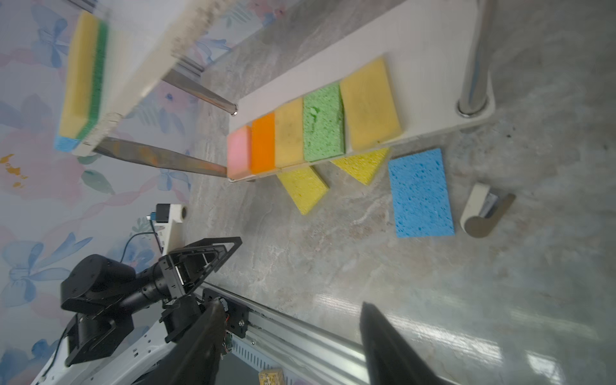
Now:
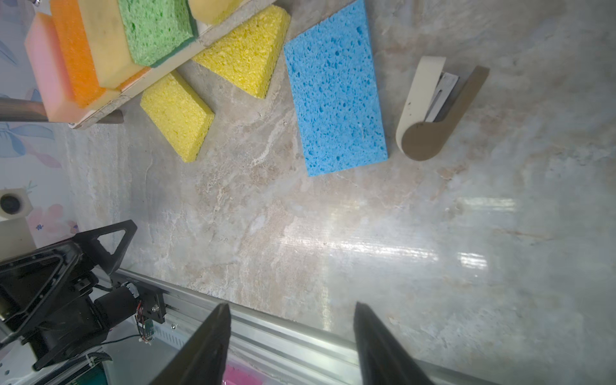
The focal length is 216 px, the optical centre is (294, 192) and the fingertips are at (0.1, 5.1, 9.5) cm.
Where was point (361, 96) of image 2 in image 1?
[437, 196]
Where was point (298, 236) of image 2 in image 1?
[382, 278]
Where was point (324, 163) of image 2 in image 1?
[409, 230]
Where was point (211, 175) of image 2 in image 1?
[318, 226]
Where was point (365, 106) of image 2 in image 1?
[439, 202]
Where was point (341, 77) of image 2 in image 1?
[424, 183]
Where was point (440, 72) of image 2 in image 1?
[487, 192]
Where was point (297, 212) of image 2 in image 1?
[383, 260]
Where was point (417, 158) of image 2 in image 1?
[475, 236]
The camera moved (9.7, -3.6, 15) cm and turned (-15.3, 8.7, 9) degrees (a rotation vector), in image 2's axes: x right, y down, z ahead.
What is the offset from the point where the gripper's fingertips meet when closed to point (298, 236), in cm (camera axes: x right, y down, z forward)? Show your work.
Same point in image 1: (382, 278)
Lens distortion: small
Without the rotation = (382, 278) rotated by (15.3, -8.7, -9) degrees = (349, 203)
Disparity in x = 349 - 298 = 51 px
Pixels from centre = 349 - 294 = 55 px
Depth = (focal length × move right - pixels from centre × move ahead) / disparity = (216 × 9.7 - 55 × 15) / 51 = (2095.2 - 825) / 51 = 1270.2 / 51 = 24.9 cm
Right of the camera ≈ 0.4 cm
Down from the camera ≈ 4.8 cm
From the fingertips = (right, down, depth) - fingertips = (0.4, 4.8, 24.9) - (0.1, 5.1, 9.5) = (0.3, -0.3, 15.4) cm
Between the fingers? no
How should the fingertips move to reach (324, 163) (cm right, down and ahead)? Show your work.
Same point in image 1: (409, 230)
Lens distortion: small
Without the rotation = (409, 230) rotated by (15.3, -8.7, -9) degrees = (369, 157)
Disparity in x = 369 - 324 = 45 px
Pixels from centre = 369 - 294 = 75 px
Depth = (focal length × move right - pixels from centre × move ahead) / disparity = (216 × 9.7 - 75 × 15) / 45 = (2095.2 - 1125) / 45 = 970.2 / 45 = 21.6 cm
Right of the camera = (x - centre x) × depth / focal length = (324 - 294) × 21.6 / 216 = 3.0 cm
Down from the camera = (y - centre y) × depth / focal length = (163 - 192) × 21.6 / 216 = -2.9 cm
From the fingertips = (right, down, depth) - fingertips = (3.0, -2.9, 21.6) - (0.1, 5.1, 9.5) = (2.9, -8.0, 12.1) cm
Between the fingers? no
